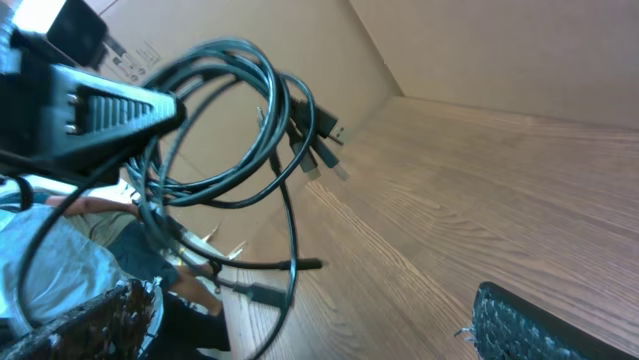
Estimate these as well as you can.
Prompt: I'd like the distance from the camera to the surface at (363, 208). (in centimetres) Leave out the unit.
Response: 78.3

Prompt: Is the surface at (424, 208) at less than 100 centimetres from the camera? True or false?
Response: true

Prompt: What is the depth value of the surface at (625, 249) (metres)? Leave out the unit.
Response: 0.405

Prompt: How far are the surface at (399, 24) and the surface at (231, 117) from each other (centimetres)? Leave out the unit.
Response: 49.7

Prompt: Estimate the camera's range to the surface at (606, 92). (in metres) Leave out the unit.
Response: 0.487

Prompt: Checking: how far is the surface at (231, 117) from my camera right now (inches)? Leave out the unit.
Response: 35.6

